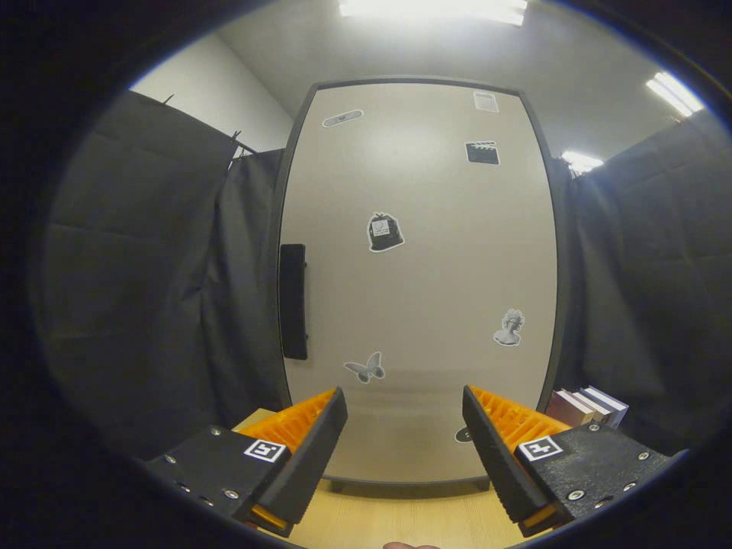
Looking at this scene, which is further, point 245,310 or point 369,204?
point 245,310

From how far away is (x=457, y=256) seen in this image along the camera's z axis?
24.8 cm

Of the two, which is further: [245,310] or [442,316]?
[245,310]

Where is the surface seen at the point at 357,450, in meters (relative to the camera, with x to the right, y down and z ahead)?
(-0.026, 0.275, 0.264)

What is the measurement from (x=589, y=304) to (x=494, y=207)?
71.8 centimetres

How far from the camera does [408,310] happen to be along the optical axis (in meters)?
0.26

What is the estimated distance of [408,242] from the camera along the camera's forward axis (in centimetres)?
25.5

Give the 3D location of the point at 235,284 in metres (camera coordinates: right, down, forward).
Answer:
(-0.570, 0.040, 0.986)

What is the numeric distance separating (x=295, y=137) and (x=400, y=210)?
189 millimetres

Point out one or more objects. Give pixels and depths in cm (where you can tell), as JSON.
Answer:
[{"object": "light wooden table", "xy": [404, 518]}, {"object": "tall beige cabinet door", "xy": [433, 290], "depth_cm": 25.1}]

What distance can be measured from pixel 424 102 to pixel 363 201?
0.621 ft

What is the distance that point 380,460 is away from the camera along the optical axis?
0.26m

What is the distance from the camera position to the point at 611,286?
524 millimetres

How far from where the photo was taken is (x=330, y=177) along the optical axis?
0.27m

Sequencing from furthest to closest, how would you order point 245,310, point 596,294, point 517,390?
point 245,310, point 596,294, point 517,390

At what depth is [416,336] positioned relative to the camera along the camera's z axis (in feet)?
0.83

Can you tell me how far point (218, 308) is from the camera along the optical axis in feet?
3.18

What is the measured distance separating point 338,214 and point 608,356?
95.8 cm
